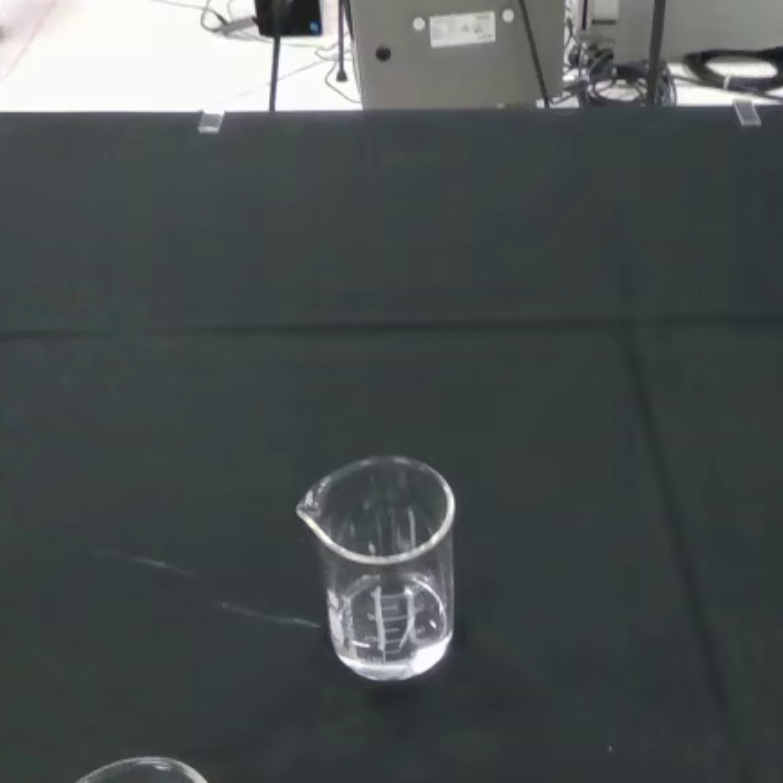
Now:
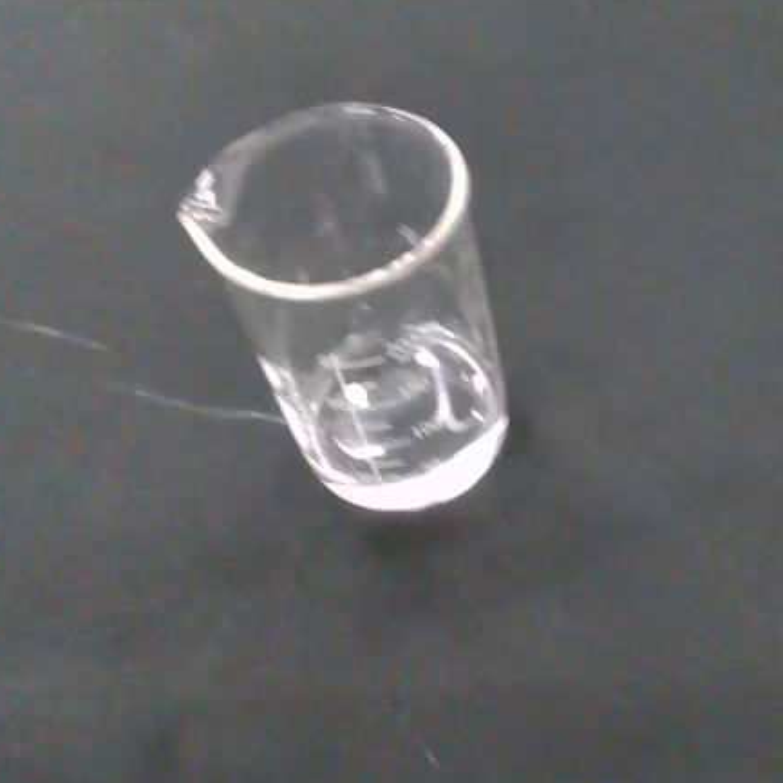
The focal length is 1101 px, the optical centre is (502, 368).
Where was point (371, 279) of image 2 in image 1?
[400, 556]
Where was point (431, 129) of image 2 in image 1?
[430, 470]
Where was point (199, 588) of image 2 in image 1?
[272, 724]
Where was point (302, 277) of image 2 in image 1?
[349, 542]
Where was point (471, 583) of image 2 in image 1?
[433, 722]
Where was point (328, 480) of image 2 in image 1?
[348, 661]
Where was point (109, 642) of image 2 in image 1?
[220, 755]
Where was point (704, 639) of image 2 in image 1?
[563, 754]
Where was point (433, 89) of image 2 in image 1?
[400, 411]
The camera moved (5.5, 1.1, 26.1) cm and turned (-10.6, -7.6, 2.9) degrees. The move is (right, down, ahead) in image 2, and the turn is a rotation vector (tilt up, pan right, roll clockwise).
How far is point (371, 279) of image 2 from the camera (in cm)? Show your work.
In image 1: (400, 556)
Lens distortion: small
With the camera's turn undone = (400, 556) rotated by (10.6, 7.6, -2.9) degrees = (551, 351)
Shift in x = 551 − 371 = 180 px
Pixels from centre = 551 − 502 = 49 px
Depth = (focal length × move right − pixels from centre × move ahead) / shift = (1101 × 5.5 − 49 × 26.1) / 180 = (6055.5 − 1278.9) / 180 = 4776.6 / 180 = 26.5 cm
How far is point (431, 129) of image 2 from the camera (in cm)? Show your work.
In image 1: (430, 470)
Lens distortion: small
With the camera's turn undone = (430, 470) rotated by (10.6, 7.6, -2.9) degrees = (577, 265)
Shift in x = 577 − 431 = 146 px
Pixels from centre = 577 − 502 = 75 px
Depth = (focal length × move right − pixels from centre × move ahead) / shift = (1101 × 5.5 − 75 × 26.1) / 146 = (6055.5 − 1957.5) / 146 = 4098 / 146 = 28.1 cm
